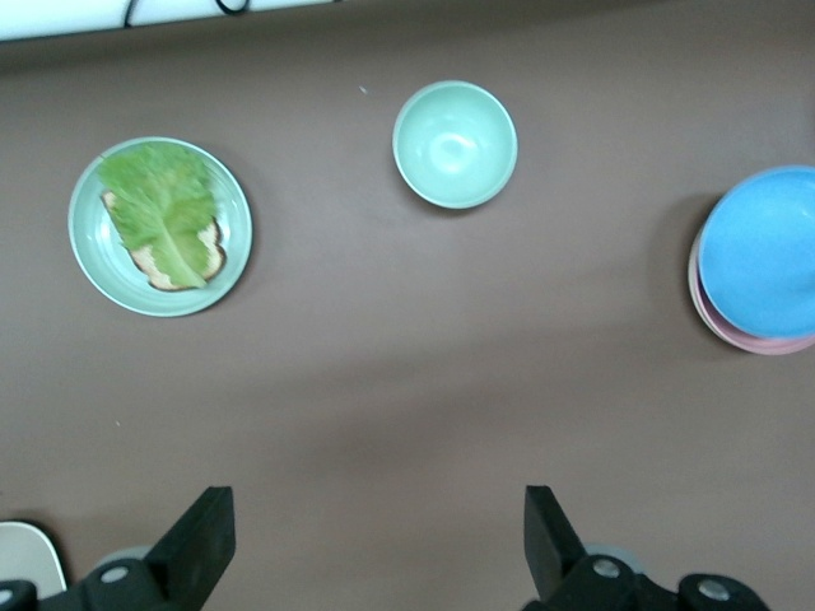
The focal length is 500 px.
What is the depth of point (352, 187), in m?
0.586
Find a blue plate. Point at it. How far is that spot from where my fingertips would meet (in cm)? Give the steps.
Where the fingertips would meet: pixel (380, 497), depth ≈ 16.4 cm
Blue plate: pixel (757, 248), depth ≈ 60.9 cm
Ahead = object depth − fingertip depth = 60.9 − 16.4 = 44.5 cm
Right of the fingertips ≈ 44.0 cm
Down from the fingertips ≈ -14.0 cm
Distance = √(ahead² + right² + down²) = √(44.5² + 44.0² + (-14.0)²) = 64.1 cm
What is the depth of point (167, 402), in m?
0.593
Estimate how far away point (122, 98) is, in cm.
56.5
